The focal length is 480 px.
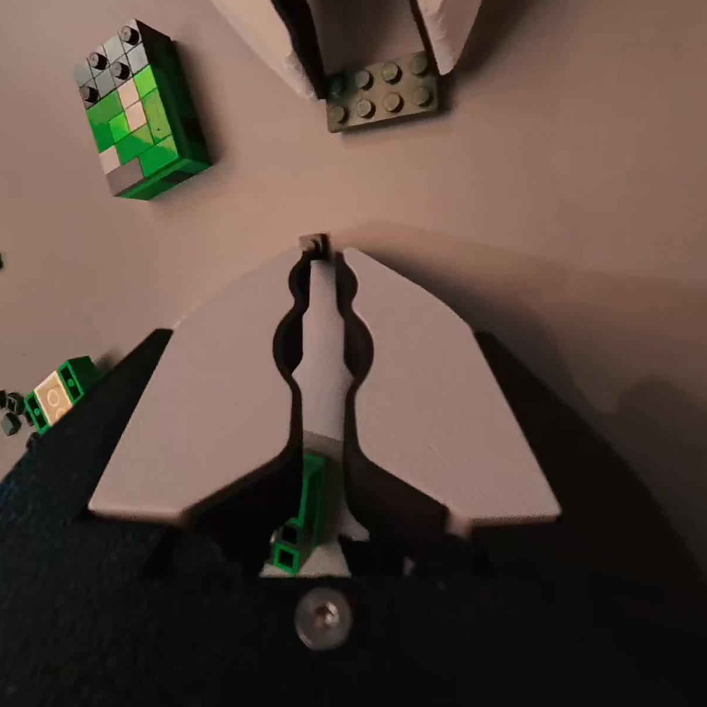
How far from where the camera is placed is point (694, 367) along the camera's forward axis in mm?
120

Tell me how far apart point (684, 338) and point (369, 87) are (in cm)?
10.2

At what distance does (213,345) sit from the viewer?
0.09 metres

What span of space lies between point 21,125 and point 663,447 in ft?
0.83

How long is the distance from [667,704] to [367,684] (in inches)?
1.09

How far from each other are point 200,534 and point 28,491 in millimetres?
25

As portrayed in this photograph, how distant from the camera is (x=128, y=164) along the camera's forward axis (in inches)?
5.75

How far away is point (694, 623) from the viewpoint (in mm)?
61

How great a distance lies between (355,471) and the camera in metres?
0.07

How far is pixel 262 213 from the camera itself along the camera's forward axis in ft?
0.49

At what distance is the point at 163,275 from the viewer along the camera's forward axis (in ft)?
0.56

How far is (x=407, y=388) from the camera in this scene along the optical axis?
0.09 meters

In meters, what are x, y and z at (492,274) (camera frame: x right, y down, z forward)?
(0.037, -0.023, 0.131)

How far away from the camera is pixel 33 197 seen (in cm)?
18.6

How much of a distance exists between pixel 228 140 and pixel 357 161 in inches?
1.88

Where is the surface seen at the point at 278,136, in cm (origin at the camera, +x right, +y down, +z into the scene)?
(-2.5, -7.1, 14.3)

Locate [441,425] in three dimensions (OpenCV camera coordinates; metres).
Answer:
(0.013, 0.011, 0.080)
